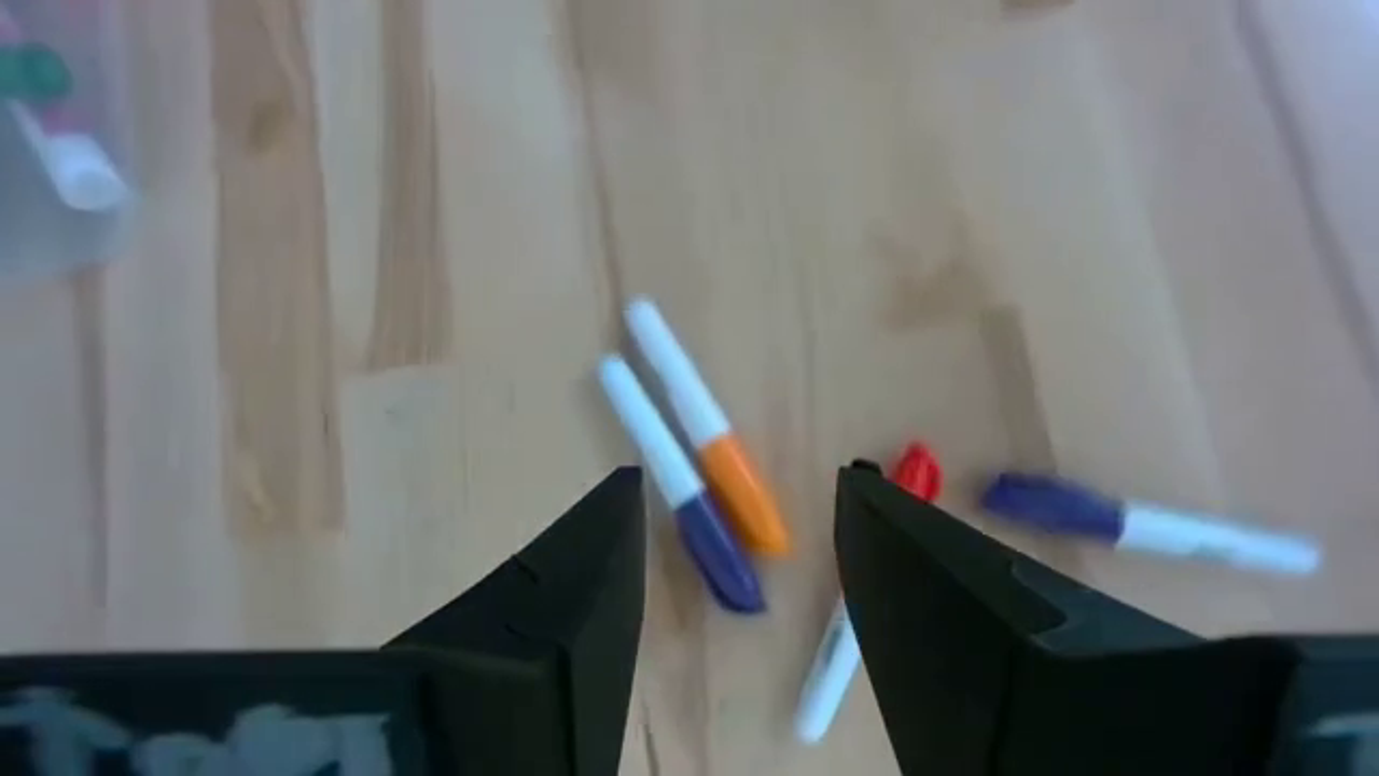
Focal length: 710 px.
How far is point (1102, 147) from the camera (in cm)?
22.0
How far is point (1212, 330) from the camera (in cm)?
20.7
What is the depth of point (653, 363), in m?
0.219
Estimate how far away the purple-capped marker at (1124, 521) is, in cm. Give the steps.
True span ≈ 9.3 cm
Edge pixels: (985, 488), (1318, 568)
Apparent span = √((1318 − 985)² + (568 − 488)²) = 342 px
Depth = focal length × true span ÷ apparent span = 710 × 9.3 ÷ 342 = 19.3 cm
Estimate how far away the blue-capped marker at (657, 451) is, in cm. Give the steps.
True span ≈ 8.7 cm
Edge pixels: (604, 360), (750, 611)
Apparent span = √((750 − 604)² + (611 − 360)²) = 290 px
Depth = focal length × true span ÷ apparent span = 710 × 8.7 ÷ 290 = 21.3 cm
